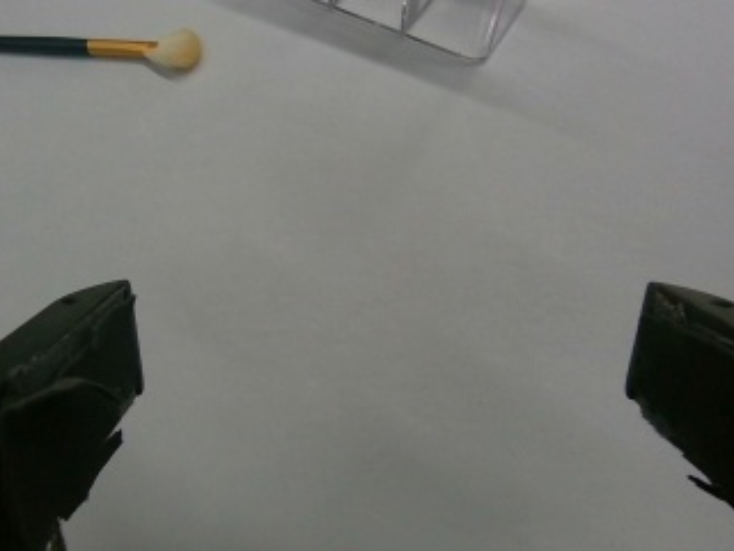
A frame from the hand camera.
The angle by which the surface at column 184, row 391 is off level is 0 degrees.
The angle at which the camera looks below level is 65 degrees.
